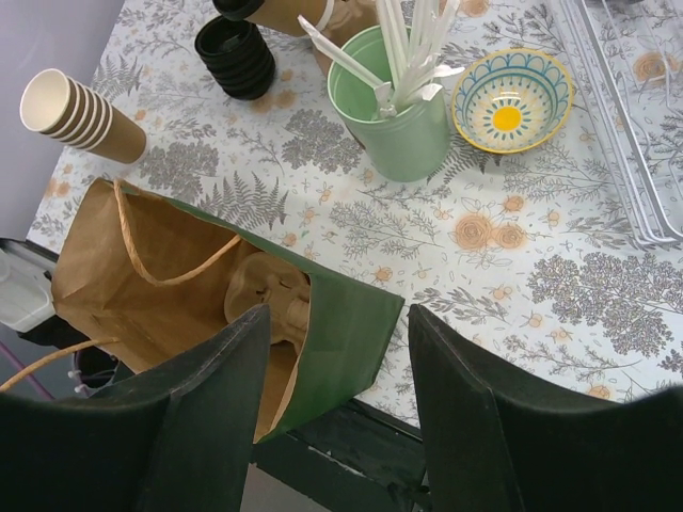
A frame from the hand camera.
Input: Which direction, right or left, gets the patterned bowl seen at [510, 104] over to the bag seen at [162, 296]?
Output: left
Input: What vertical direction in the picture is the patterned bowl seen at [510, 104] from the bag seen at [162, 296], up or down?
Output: up
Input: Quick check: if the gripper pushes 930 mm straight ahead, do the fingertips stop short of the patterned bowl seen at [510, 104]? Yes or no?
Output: no
